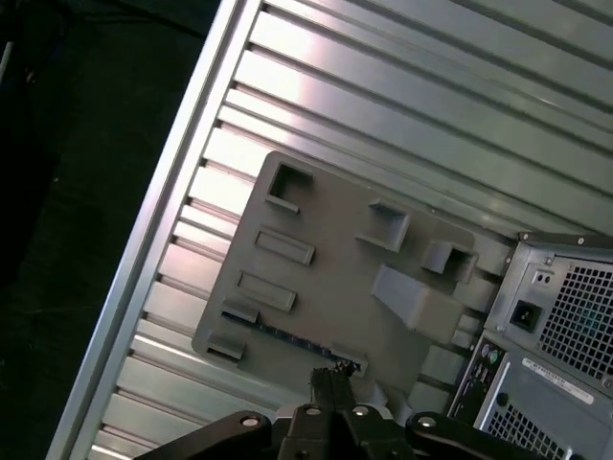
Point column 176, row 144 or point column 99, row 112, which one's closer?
point column 176, row 144

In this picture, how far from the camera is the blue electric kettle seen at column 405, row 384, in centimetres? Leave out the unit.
not in view

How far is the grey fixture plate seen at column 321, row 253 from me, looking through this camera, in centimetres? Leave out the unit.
36

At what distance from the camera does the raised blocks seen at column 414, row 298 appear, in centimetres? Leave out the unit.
24

